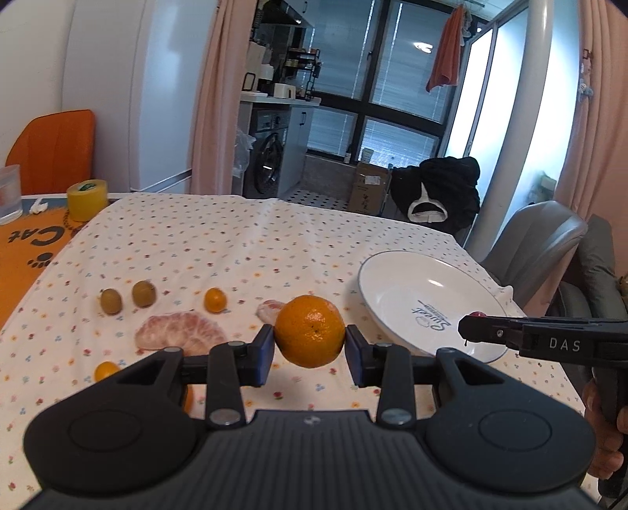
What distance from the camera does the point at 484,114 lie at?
4.729 ft

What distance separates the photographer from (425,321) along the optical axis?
12.95 inches

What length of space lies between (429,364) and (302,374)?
0.17 m

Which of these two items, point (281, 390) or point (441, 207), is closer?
point (281, 390)

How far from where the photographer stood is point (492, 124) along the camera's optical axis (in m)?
1.31

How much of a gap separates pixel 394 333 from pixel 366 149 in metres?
2.68

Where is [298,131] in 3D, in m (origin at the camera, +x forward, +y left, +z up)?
(2.256, 0.108, 1.086)

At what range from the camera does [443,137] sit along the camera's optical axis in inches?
92.40

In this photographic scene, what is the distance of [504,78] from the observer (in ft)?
3.67

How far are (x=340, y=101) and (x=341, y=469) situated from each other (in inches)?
115.08

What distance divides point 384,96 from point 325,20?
1.03 meters

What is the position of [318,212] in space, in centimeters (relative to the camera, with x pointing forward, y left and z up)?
(55.7, -1.4, 9.6)

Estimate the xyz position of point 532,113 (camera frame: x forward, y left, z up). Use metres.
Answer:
(0.880, -0.973, 0.653)

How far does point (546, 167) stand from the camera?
38.73 inches

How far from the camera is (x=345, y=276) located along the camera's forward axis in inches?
15.21

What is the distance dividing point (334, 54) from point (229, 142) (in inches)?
76.55

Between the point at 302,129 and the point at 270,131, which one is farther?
the point at 302,129

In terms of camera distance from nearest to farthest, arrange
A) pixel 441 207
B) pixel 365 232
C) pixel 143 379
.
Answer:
pixel 143 379 → pixel 365 232 → pixel 441 207

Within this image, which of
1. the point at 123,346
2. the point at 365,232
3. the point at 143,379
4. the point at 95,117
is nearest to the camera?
the point at 143,379

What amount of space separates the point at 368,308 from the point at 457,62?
2.10 metres

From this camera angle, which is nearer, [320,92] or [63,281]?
[63,281]

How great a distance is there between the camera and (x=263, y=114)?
5.111ft

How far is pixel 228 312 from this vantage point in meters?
0.29
